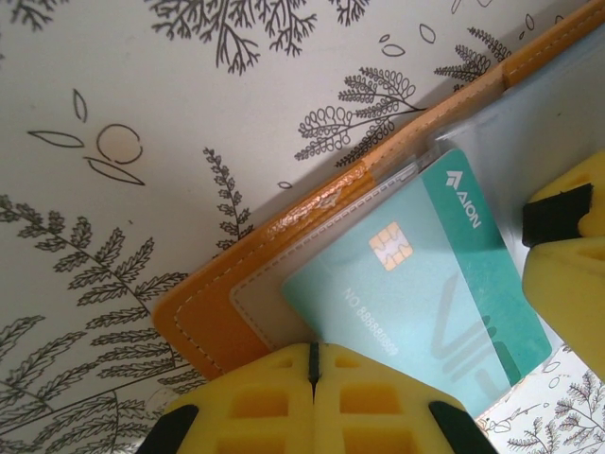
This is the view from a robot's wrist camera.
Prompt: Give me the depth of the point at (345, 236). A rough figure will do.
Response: In this image, the depth of the point at (345, 236) is roughly 3 in.

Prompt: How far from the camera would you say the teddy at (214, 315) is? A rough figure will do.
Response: I can't spot any teddy.

